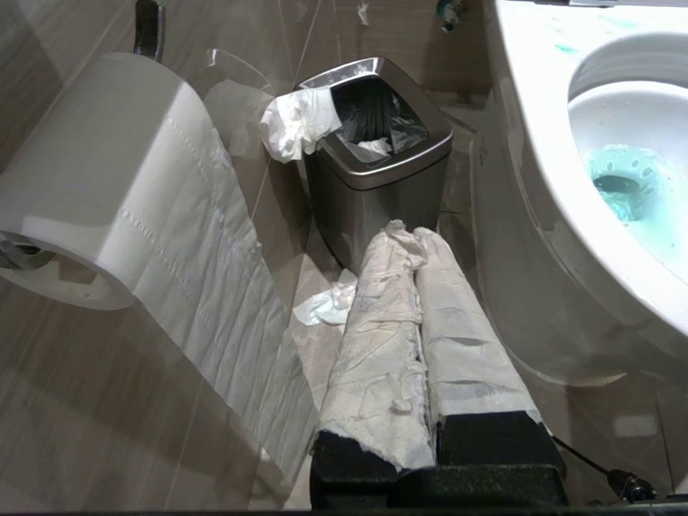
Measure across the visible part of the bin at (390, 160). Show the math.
Physical size ≈ 22.7 cm
Opposite edges: (307, 175), (450, 150)
Size in the image = √((450 − 307)² + (175 − 150)²) = 145 px
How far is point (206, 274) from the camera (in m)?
0.274
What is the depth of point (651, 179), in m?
0.664
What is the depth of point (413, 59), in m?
1.104
